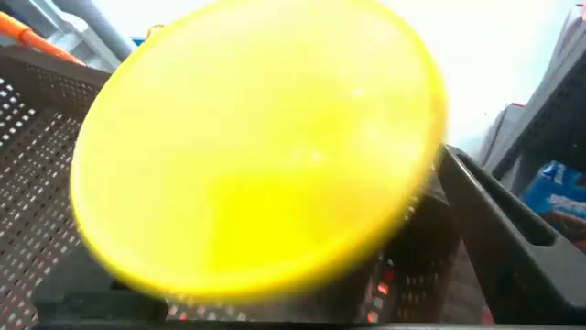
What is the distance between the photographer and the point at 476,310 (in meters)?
0.149

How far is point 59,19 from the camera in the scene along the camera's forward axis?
2.046 ft

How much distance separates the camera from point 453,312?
0.494 feet
